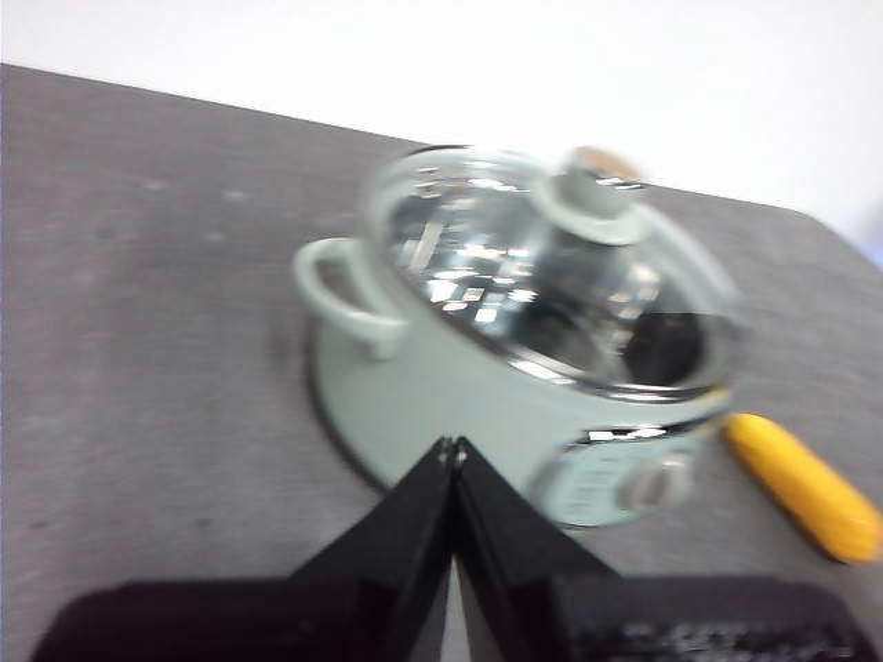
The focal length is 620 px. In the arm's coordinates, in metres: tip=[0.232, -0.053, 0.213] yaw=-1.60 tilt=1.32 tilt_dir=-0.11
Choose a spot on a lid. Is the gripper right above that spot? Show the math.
Lid: at (569, 316)
Where the gripper would land: below the picture
Offset right in the picture ≈ 0.135 m
Offset up in the picture ≈ 0.299 m
Picture right, in the arm's axes = (cos(yaw), sin(yaw)) = (cos(-1.60), sin(-1.60)) = (-0.029, -1.000)
Picture up, in the arm's axes = (-sin(yaw), cos(yaw)) = (1.000, -0.029)
Move = offset right × picture right + offset up × picture up = 0.135 × (-0.029, -1.000) + 0.299 × (1.000, -0.029) = (0.295, -0.144) m
New position = tip + move = (0.232, -0.053) + (0.295, -0.144) = (0.527, -0.197) m
Length of the move = √(0.295² + (-0.144)²) = 0.328 m
Lined up (within 0.02 m)? 0.328 ≥ 0.02, so no
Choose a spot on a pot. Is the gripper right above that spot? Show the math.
Pot: at (498, 254)
Where the gripper would land: below the picture
Offset right in the picture ≈ 0.069 m
Offset up in the picture ≈ 0.308 m
Picture right, in the arm's axes = (cos(yaw), sin(yaw)) = (cos(-1.60), sin(-1.60)) = (-0.029, -1.000)
Picture up, in the arm's axes = (-sin(yaw), cos(yaw)) = (1.000, -0.029)
Move = offset right × picture right + offset up × picture up = 0.069 × (-0.029, -1.000) + 0.308 × (1.000, -0.029) = (0.306, -0.078) m
New position = tip + move = (0.232, -0.053) + (0.306, -0.078) = (0.538, -0.131) m
Length of the move = √(0.306² + (-0.078)²) = 0.316 m
Lined up (within 0.02 m)? 0.316 ≥ 0.02, so no
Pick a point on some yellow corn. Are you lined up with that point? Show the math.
Yellow corn: at (825, 504)
Where the gripper would land: below the picture
Offset right in the picture ≈ 0.329 m
Offset up in the picture ≈ 0.197 m
Picture right, in the arm's axes = (cos(yaw), sin(yaw)) = (cos(-1.60), sin(-1.60)) = (-0.029, -1.000)
Picture up, in the arm's axes = (-sin(yaw), cos(yaw)) = (1.000, -0.029)
Move = offset right × picture right + offset up × picture up = 0.329 × (-0.029, -1.000) + 0.197 × (1.000, -0.029) = (0.187, -0.335) m
New position = tip + move = (0.232, -0.053) + (0.187, -0.335) = (0.419, -0.388) m
Length of the move = √(0.187² + (-0.335)²) = 0.384 m
Lined up (within 0.02 m)? 0.384 ≥ 0.02, so no
